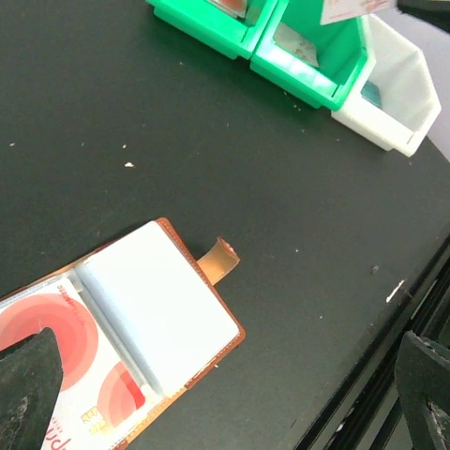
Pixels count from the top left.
In the camera image, which side of the round red blot seen at (35, 313), left or right, is the one nearer the gripper?
=> right
If the camera rolled a full turn around its lens axis, which side of the image would the white bin seen at (399, 126) be on, right or left?
=> right
